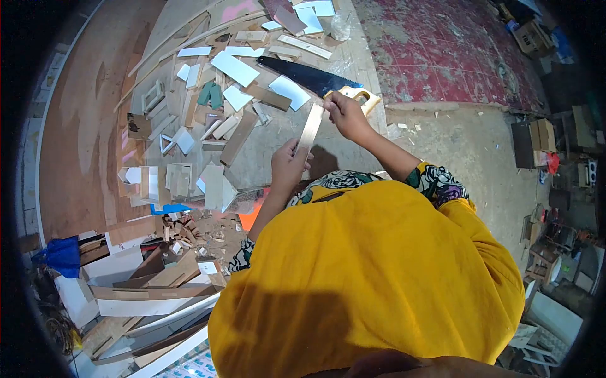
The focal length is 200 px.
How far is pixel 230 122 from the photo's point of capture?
0.538m

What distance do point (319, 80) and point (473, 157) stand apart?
148.4 cm

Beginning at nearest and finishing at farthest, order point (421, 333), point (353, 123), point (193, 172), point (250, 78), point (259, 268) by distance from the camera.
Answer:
point (421, 333) < point (259, 268) < point (353, 123) < point (250, 78) < point (193, 172)

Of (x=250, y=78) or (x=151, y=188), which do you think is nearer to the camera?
(x=250, y=78)

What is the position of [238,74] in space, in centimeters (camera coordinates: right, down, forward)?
(-24.2, -39.1, 50.3)

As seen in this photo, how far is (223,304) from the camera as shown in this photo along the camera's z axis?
21.3 cm

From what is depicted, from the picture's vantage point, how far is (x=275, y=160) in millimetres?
377

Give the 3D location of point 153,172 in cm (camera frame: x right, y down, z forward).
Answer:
(-66.9, -9.9, 60.5)

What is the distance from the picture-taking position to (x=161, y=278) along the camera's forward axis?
1006mm

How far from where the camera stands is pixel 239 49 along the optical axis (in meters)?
0.515

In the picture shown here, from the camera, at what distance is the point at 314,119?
1.233 ft

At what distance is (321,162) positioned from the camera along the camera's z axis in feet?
1.842

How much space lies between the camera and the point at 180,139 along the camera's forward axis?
0.568 meters

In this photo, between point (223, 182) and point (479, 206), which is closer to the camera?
point (223, 182)

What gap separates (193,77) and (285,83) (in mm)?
369

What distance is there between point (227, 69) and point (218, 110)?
5.93 inches

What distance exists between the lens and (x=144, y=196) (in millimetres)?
567

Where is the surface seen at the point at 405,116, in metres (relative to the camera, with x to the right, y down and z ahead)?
(0.641, -0.555, 1.165)

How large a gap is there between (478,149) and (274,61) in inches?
64.96

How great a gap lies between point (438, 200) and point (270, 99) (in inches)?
20.89

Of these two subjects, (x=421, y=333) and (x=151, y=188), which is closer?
(x=421, y=333)

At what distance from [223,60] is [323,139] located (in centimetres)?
46.8

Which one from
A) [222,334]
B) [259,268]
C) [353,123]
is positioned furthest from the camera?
[353,123]
